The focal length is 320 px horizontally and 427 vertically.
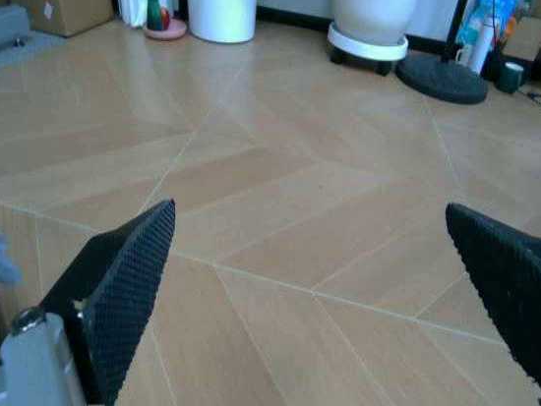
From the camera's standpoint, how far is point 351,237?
2.441ft

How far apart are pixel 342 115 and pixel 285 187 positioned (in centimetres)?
44.9

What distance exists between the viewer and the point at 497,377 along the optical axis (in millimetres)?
544

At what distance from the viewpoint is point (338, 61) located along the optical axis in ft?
5.140

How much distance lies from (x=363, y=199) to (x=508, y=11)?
142.8 cm

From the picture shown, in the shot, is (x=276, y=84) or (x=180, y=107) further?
(x=276, y=84)

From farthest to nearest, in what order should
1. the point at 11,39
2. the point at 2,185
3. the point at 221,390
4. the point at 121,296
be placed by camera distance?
1. the point at 11,39
2. the point at 2,185
3. the point at 221,390
4. the point at 121,296

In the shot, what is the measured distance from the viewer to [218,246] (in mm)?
686

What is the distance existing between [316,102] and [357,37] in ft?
1.391

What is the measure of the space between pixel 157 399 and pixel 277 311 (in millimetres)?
229

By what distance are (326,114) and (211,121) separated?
0.416 m

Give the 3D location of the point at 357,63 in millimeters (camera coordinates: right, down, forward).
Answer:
(442, -531, 1600)

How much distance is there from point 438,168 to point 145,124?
930 mm

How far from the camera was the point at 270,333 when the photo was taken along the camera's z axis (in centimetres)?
56.3

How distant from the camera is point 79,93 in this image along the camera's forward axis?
109.5cm

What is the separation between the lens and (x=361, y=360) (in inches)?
21.43

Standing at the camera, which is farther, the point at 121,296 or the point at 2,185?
the point at 2,185

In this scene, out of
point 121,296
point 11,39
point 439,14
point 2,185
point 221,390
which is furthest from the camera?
point 439,14

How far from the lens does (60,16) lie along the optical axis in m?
1.400

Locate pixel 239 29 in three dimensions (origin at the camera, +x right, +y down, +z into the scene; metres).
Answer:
(-0.154, -0.653, 1.590)

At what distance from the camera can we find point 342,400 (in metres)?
0.498

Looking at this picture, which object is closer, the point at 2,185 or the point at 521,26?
the point at 2,185

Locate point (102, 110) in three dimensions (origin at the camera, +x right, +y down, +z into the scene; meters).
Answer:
(-0.543, -0.225, 1.034)
